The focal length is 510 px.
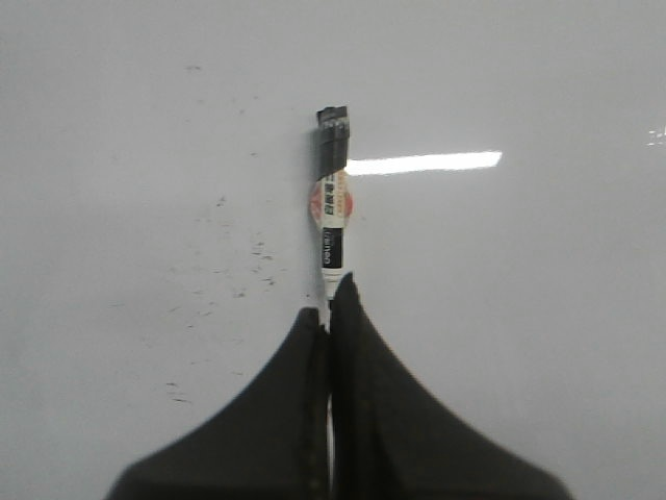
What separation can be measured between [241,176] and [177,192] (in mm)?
46

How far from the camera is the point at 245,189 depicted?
361 millimetres

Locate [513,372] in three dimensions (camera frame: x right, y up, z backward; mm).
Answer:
(133, -107, -379)

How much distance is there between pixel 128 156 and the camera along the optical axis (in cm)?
35.4

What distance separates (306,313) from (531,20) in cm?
32.4

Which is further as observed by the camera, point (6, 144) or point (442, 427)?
point (6, 144)

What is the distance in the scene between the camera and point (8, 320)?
36.0 centimetres

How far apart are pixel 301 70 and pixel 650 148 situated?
25.7 cm

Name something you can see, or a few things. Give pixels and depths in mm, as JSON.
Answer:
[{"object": "whiteboard", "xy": [541, 311], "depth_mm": 377}, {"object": "marker", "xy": [330, 224], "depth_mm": 341}]

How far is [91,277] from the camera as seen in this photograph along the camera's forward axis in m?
0.361

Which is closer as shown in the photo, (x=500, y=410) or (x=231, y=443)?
(x=231, y=443)

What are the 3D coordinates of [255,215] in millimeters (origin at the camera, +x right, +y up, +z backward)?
(-56, 8, -363)

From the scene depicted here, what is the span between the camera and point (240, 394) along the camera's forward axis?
83 mm

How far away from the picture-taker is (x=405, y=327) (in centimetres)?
37.4

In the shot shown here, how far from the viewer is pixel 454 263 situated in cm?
37.3

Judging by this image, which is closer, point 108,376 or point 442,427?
point 442,427

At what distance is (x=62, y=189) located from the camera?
35.4 centimetres

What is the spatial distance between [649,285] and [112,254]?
38.8cm
